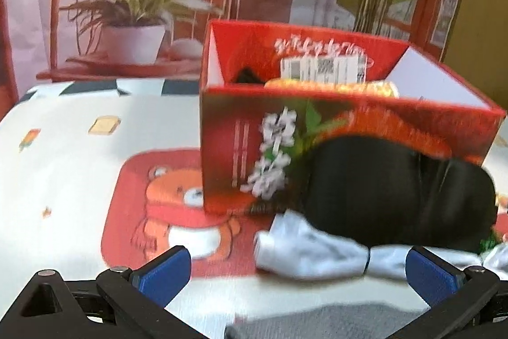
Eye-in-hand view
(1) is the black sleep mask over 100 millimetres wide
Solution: no
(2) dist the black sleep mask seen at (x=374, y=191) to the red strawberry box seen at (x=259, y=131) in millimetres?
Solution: 108 millimetres
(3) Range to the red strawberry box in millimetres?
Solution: 265 millimetres
